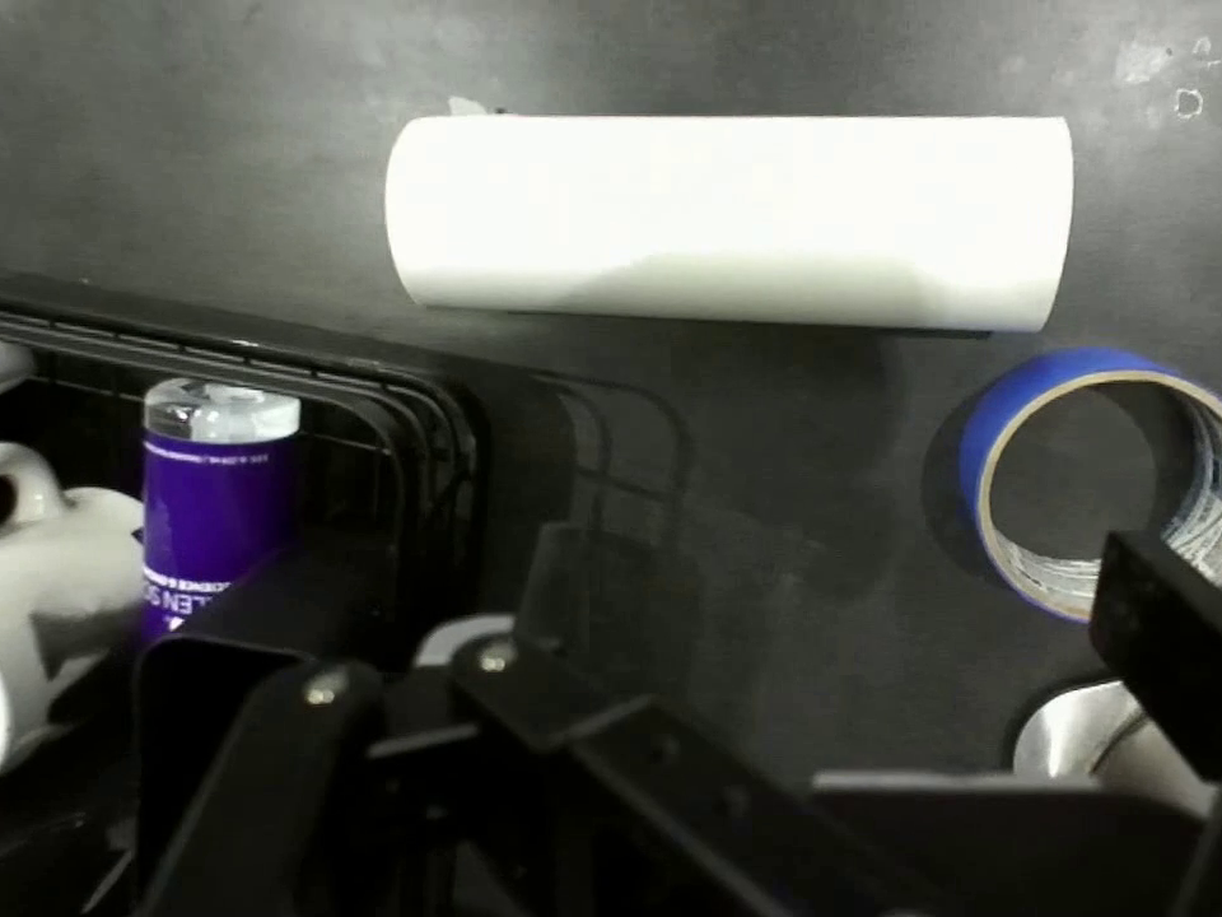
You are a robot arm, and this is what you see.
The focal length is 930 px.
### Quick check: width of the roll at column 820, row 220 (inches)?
2.4 inches

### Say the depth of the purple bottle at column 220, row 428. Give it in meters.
0.305 meters

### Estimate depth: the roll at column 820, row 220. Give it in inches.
10.8 inches

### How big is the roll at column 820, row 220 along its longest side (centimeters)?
20.5 centimeters

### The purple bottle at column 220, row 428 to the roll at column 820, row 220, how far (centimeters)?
20.2 centimeters

